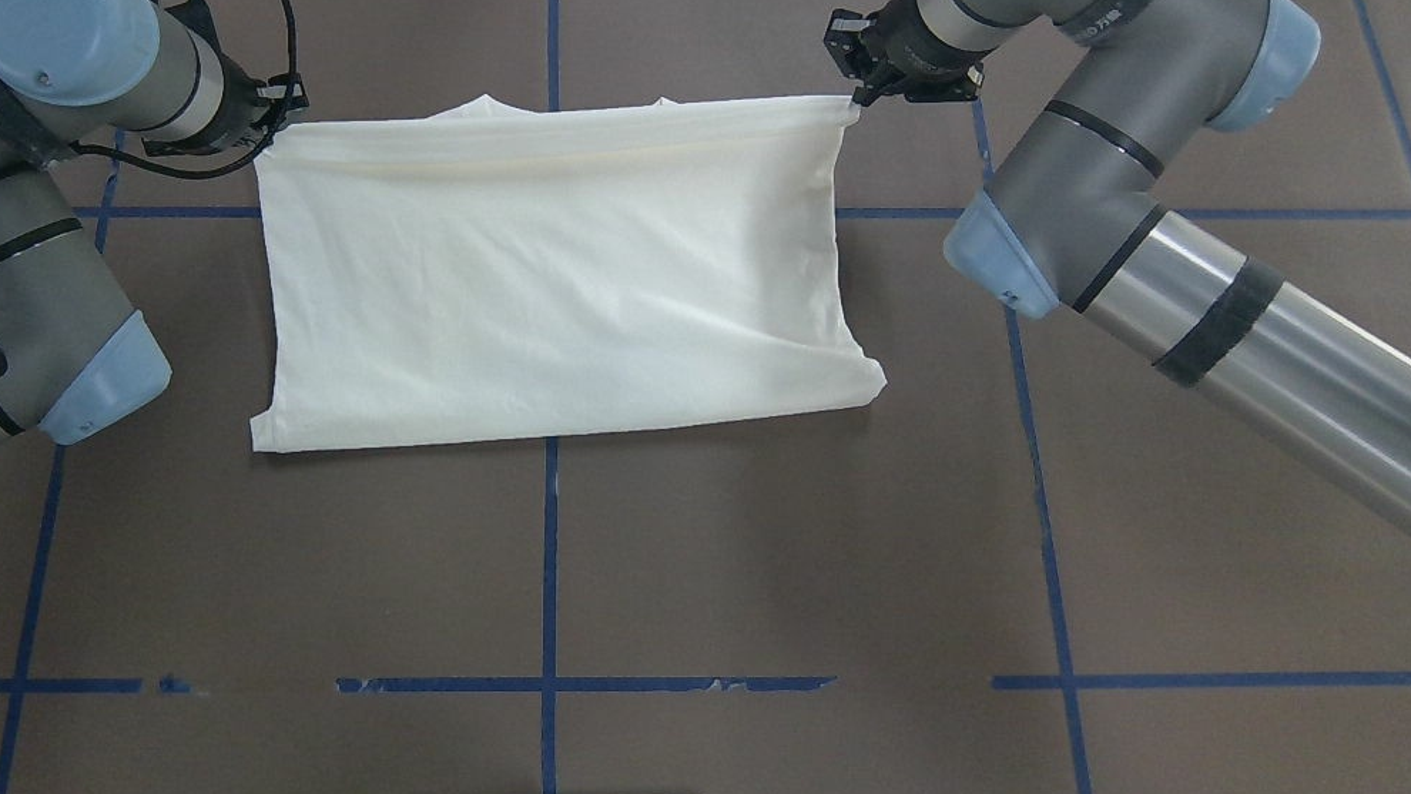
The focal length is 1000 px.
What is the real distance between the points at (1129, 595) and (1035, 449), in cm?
13.0
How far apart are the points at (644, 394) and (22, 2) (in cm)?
50.8
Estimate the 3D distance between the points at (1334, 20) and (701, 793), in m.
0.95
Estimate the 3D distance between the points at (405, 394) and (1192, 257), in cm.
55.5
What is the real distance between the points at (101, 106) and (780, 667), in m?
0.60
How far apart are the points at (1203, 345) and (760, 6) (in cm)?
57.3
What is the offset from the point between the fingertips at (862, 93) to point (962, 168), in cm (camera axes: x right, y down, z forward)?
11.5, 5.0, 8.1
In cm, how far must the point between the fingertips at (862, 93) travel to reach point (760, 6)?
19.3
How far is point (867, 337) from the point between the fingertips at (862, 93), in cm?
20.6
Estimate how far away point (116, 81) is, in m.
0.51
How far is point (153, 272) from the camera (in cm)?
87.1
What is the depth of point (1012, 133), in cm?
93.5
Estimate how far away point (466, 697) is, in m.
0.76
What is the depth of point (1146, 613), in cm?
78.6
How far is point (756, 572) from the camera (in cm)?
78.8
